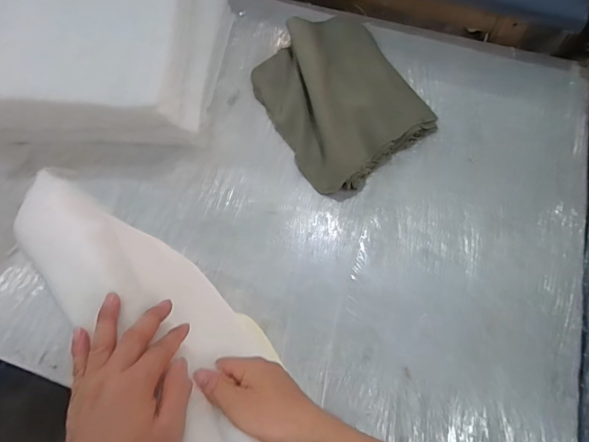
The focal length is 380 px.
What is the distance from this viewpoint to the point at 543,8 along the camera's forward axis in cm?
90.4

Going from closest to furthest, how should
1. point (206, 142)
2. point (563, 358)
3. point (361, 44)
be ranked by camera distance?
1. point (563, 358)
2. point (206, 142)
3. point (361, 44)

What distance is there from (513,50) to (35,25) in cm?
121.5

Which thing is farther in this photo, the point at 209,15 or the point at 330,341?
the point at 209,15

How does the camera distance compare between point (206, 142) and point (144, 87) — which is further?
point (206, 142)

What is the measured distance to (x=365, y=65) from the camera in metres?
1.026

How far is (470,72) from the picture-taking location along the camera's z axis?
39.85 inches

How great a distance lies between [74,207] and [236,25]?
0.863m

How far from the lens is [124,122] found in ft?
2.917

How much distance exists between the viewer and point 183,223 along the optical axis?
0.885 meters

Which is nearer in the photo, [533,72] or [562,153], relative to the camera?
[562,153]

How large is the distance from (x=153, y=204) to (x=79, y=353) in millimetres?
575

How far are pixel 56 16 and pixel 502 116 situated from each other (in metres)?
1.103

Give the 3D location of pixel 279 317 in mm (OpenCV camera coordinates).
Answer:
(-30, 199, 783)

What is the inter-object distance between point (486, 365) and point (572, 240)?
351 millimetres

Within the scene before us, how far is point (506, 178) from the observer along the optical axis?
87.3 centimetres

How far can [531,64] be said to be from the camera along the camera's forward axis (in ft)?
3.351

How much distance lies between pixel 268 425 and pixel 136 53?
0.854 meters

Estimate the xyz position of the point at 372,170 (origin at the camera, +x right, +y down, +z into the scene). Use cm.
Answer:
(19.3, -12.3, 91.4)

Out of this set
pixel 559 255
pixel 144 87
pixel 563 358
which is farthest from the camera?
pixel 144 87

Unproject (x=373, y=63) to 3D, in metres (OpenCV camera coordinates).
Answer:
(0.221, -0.436, 1.037)

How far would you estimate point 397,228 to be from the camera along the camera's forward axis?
33.15 inches

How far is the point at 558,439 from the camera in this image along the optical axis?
25.03 inches
